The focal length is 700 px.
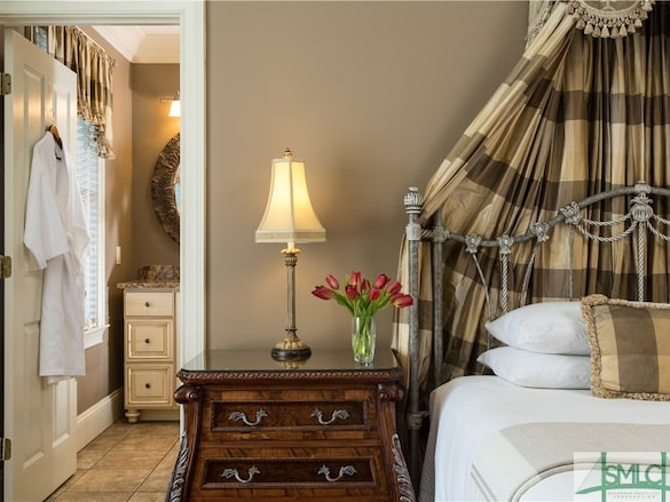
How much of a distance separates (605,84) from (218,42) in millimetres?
1552

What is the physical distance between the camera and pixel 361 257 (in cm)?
286

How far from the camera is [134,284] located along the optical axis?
478 centimetres

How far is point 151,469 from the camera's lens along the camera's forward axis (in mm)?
3919

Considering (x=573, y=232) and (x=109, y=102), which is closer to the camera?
(x=573, y=232)

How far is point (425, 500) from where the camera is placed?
99.0 inches

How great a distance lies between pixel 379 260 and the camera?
2862mm

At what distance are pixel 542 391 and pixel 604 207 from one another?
860 mm

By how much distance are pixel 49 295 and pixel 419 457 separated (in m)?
1.95

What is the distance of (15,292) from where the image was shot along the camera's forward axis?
10.1 feet

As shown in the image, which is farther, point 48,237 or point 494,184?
point 48,237

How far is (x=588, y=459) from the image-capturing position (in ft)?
5.16

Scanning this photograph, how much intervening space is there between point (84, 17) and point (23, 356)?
1521 mm

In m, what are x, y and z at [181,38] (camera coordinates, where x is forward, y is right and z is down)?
(2.85, -0.63, -0.87)

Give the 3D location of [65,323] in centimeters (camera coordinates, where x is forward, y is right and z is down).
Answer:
(345, -134, 36)

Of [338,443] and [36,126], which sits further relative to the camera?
[36,126]

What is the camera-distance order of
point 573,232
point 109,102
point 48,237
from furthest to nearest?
point 109,102
point 48,237
point 573,232

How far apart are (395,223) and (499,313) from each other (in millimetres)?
548

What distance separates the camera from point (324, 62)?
2859 mm

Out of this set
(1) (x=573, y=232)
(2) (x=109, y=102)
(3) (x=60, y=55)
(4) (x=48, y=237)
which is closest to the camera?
(1) (x=573, y=232)

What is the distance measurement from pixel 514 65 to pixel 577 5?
1.11ft

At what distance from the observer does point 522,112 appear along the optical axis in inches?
107

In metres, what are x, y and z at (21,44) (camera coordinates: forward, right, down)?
(3.15, -1.42, -0.94)
